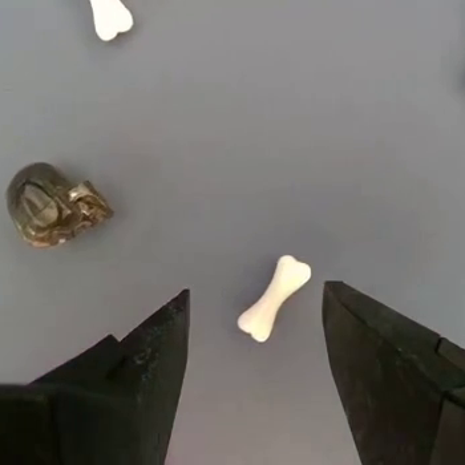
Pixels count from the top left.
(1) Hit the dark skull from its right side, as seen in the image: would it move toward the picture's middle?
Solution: no
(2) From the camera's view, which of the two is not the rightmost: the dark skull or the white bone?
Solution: the dark skull
